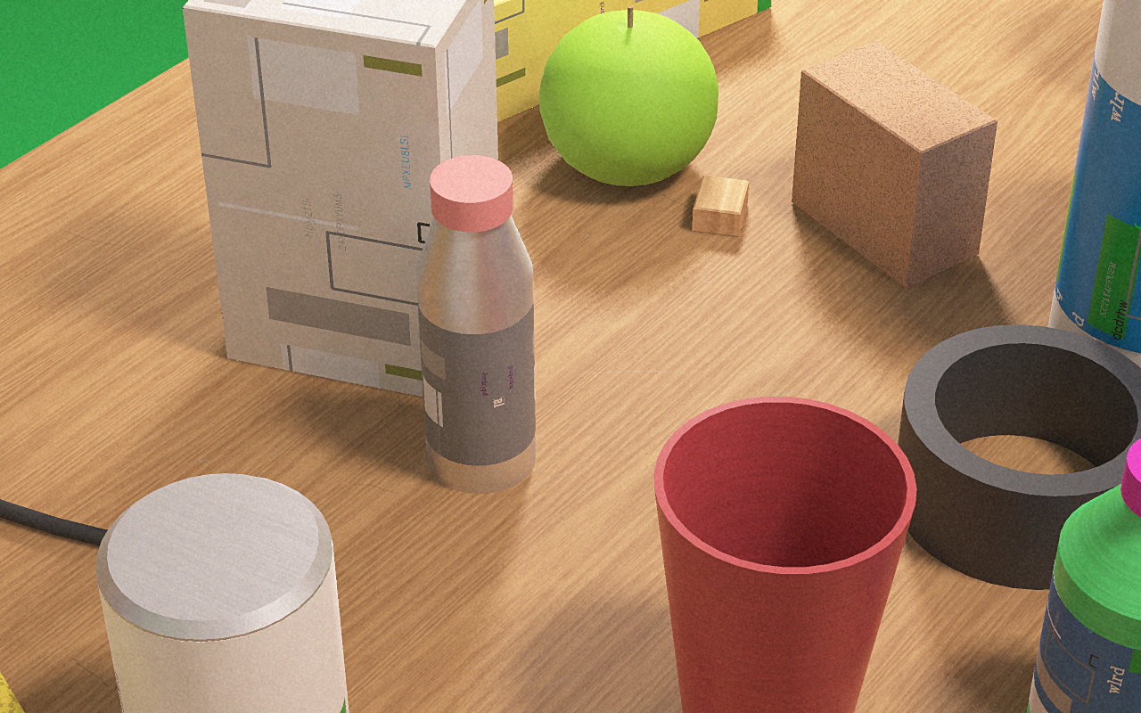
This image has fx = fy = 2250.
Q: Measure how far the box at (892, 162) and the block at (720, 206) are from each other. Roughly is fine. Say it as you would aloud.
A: Eighty-eight millimetres
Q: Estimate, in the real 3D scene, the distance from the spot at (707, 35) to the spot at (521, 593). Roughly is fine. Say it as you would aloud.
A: Four hundred seven millimetres
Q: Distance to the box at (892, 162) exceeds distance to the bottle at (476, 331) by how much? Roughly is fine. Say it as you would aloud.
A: One hundred twenty-six millimetres
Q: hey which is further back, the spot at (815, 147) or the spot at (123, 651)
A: The spot at (815, 147)
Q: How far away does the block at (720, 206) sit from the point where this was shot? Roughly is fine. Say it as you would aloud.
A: One thousand eleven millimetres
